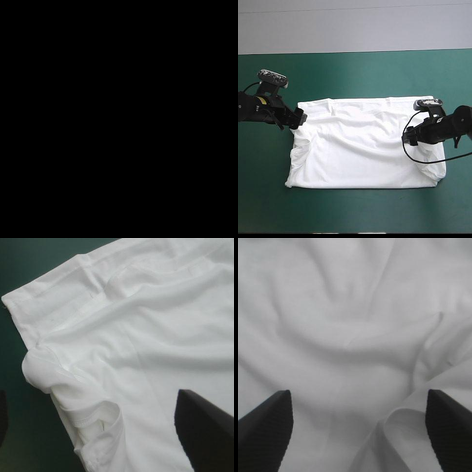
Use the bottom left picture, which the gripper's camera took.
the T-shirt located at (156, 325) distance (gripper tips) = 23.9 centimeters
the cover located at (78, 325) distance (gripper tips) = 22.3 centimeters
